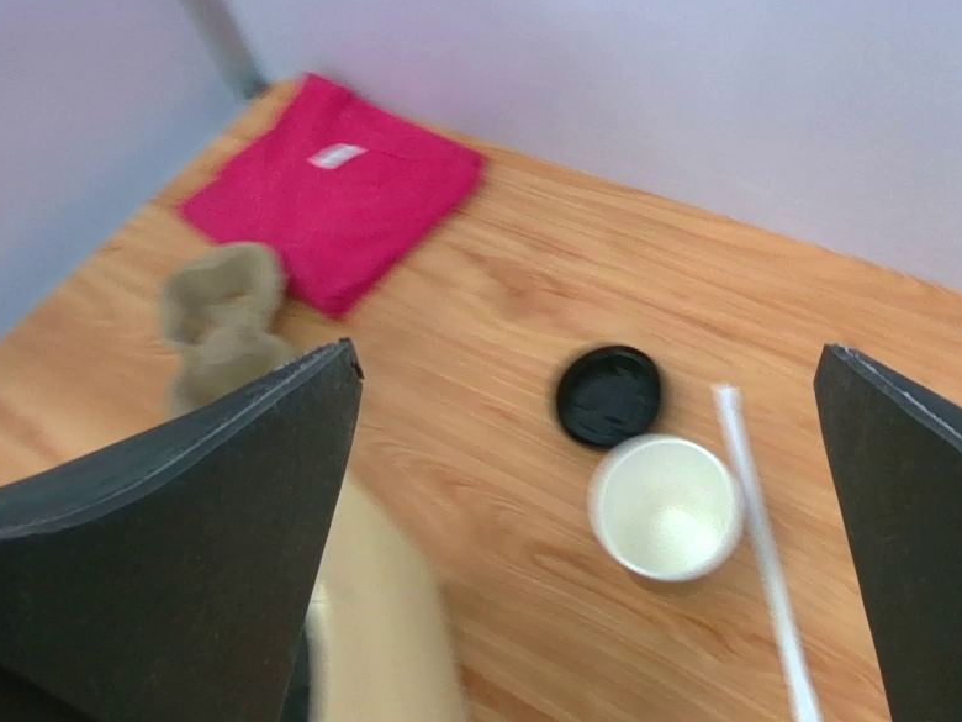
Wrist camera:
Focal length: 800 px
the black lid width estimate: 3.3in.
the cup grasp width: 3.6in.
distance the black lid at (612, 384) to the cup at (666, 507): 6.4in.
